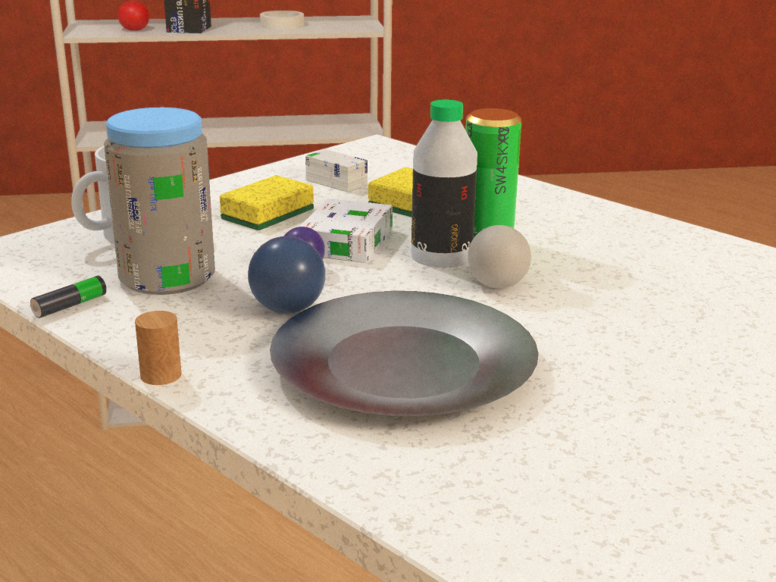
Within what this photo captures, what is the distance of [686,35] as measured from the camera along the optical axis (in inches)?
159.87

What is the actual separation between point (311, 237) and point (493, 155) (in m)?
0.190

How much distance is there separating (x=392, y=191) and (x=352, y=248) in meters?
0.144

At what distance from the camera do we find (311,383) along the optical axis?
30.07 inches

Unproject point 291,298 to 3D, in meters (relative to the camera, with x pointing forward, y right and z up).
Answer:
(0.868, -0.081, -0.006)

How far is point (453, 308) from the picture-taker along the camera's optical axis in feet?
2.898

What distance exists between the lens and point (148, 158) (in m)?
0.875

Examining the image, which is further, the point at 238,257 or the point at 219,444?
the point at 238,257

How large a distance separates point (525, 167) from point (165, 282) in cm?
338.6

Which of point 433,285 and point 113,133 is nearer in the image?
point 113,133

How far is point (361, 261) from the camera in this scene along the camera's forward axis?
100.4 cm

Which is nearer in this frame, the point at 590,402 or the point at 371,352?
the point at 590,402

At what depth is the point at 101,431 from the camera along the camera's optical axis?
2.429 metres

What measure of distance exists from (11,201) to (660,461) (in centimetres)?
356.5

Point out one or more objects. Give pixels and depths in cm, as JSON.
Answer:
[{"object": "plate", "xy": [404, 353], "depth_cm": 82.8}]

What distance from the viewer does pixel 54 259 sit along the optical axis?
100.5 centimetres

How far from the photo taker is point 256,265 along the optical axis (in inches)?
34.31

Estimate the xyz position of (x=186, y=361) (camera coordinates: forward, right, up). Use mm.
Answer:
(820, -159, -56)
